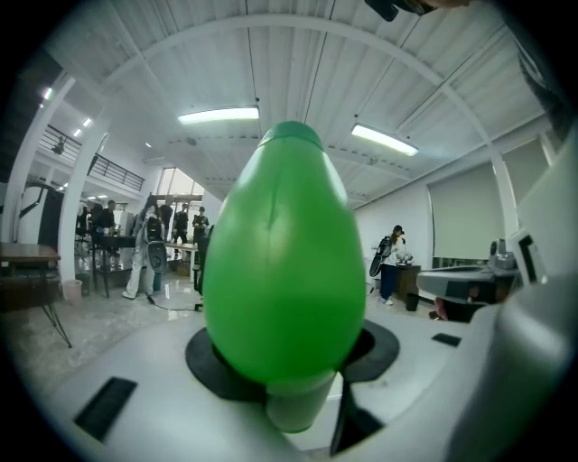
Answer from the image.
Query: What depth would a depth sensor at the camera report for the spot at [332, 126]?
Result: 1.81 m
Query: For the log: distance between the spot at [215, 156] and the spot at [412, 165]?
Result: 4.45 m
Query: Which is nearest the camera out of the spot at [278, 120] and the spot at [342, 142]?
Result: the spot at [278, 120]
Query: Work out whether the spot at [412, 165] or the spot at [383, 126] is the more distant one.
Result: the spot at [412, 165]
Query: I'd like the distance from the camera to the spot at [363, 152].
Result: 2.29 m
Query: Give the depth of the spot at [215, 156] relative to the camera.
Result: 2.72 m
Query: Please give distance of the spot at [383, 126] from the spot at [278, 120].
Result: 1.63 m
